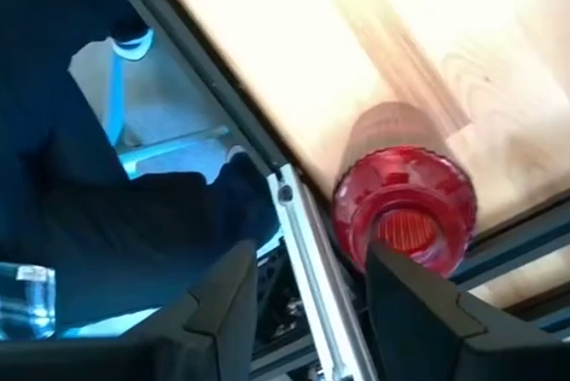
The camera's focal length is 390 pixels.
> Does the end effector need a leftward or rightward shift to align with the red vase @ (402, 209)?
right
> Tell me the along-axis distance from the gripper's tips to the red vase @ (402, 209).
2.4 cm
